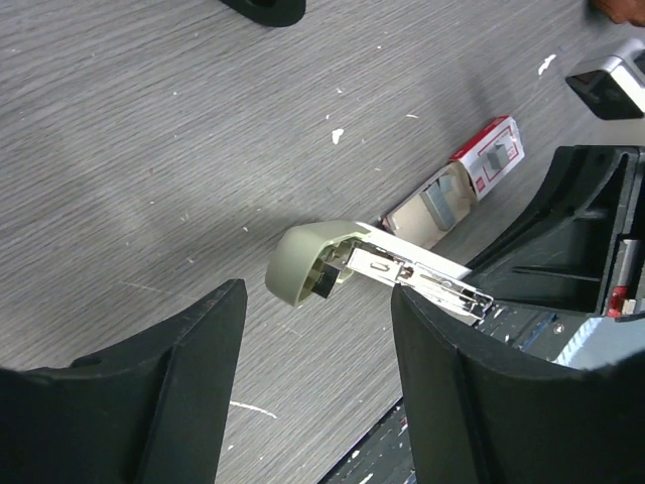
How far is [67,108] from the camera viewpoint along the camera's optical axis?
176mm

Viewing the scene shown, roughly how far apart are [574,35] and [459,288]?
0.993 feet

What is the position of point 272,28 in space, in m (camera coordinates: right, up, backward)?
(-0.028, 0.121, -0.221)

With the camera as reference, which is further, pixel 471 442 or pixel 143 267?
pixel 143 267

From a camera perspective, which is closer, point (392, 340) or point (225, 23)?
point (225, 23)

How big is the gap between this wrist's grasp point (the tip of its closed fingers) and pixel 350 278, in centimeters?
11.5

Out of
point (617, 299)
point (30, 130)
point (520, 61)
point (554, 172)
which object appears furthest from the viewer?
point (520, 61)

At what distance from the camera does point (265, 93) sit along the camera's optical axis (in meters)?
0.222

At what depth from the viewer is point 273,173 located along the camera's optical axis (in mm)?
229

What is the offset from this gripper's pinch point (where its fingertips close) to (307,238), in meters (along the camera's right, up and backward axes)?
(-0.004, 0.019, -0.027)

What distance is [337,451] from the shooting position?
27.0 cm

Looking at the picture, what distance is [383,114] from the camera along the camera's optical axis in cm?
26.5

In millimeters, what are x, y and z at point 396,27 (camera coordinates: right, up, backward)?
(50, 145, -264)

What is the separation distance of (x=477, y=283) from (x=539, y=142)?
0.191 meters

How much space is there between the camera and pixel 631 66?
0.706 ft

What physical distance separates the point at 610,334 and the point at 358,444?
352mm

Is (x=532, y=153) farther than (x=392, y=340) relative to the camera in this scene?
Yes

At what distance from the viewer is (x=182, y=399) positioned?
0.081 m

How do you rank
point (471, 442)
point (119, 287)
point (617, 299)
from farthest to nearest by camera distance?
point (617, 299), point (119, 287), point (471, 442)

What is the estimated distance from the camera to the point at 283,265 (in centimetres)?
17.5

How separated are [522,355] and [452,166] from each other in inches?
9.23

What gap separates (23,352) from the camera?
0.578 feet

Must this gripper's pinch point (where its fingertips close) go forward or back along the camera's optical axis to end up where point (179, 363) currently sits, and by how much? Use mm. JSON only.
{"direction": "back", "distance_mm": 70}

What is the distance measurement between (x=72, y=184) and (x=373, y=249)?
0.152 m

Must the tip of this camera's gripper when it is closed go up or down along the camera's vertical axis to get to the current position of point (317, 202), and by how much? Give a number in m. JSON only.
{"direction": "up", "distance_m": 0.043}

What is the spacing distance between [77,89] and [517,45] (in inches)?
12.88

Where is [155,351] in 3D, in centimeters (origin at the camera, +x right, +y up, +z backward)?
(-3.4, -2.2, -7.9)
